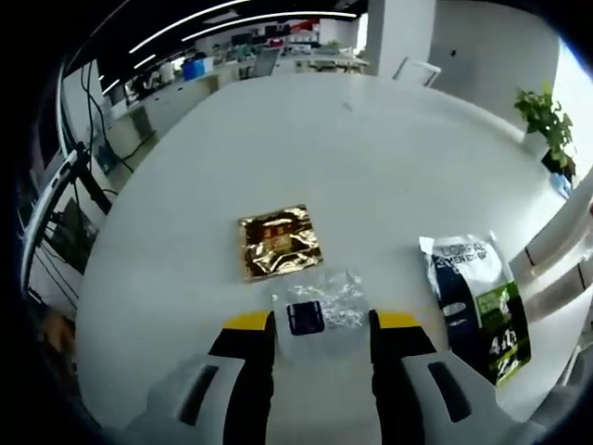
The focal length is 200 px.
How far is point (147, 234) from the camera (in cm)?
16.2
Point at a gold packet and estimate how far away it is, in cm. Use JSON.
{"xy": [279, 240], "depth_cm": 15.8}
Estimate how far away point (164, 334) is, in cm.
10.4
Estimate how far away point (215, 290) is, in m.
0.131
